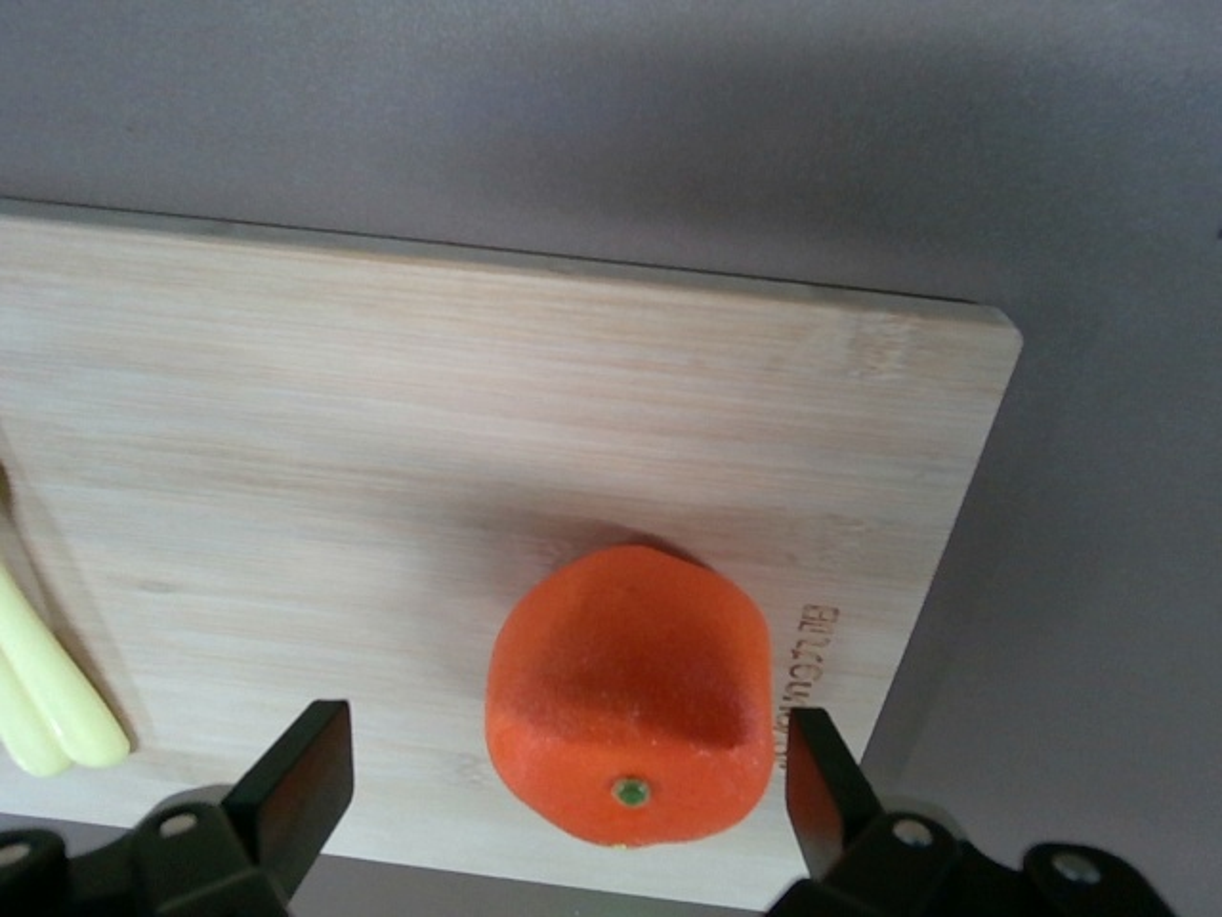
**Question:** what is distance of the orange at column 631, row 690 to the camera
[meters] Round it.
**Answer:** 0.16

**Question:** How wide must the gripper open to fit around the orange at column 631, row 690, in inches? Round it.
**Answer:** 3

